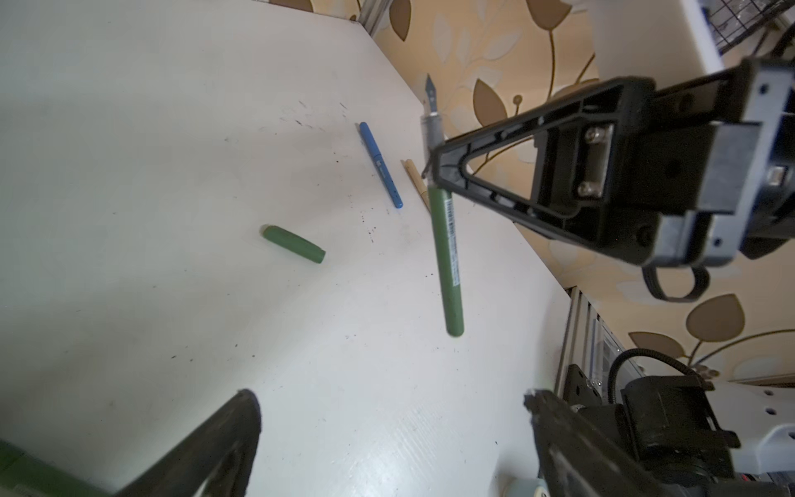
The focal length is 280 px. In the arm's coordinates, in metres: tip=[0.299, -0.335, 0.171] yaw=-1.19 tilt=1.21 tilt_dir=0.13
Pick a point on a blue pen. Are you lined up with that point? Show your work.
Blue pen: at (380, 165)
Spot straight below the gripper: (275, 447)
Error right in the image ≈ 0.059 m
Error up in the image ≈ 0.312 m
Image right, in the arm's axes = (cos(yaw), sin(yaw)) = (cos(-1.19), sin(-1.19)) = (0.372, -0.928)
Image up, in the arm's axes = (-sin(yaw), cos(yaw)) = (0.928, 0.372)
Move = error right × image right + error up × image up = 0.059 × (0.372, -0.928) + 0.312 × (0.928, 0.372) = (0.311, 0.061) m
Goal = tip + move = (0.299, -0.335) + (0.311, 0.061) = (0.610, -0.274) m
Distance to move = √(0.311² + 0.061²) = 0.317 m
Lined up (within 0.02 m)? 0.317 ≥ 0.02, so no
